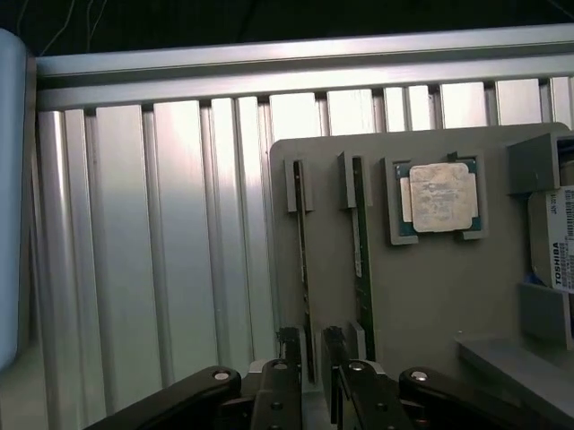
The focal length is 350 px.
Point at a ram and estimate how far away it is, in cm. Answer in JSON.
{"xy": [303, 268], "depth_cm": 23.0}
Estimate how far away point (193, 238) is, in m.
0.242
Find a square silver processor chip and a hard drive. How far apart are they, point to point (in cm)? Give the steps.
Square silver processor chip: at (441, 198), depth ≈ 22.3 cm
Hard drive: at (556, 242), depth ≈ 20.8 cm
Gap in the image plane ≈ 6.8 cm
Depth gap = 22.3 − 20.8 = 1.5 cm
Total distance = √(gap in the image plane² + depth gap²) = √(6.8² + 1.5²) = 7.0 cm
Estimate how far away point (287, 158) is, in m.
0.235
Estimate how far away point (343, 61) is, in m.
0.246
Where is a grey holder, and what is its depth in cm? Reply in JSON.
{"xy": [430, 296], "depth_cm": 23.6}
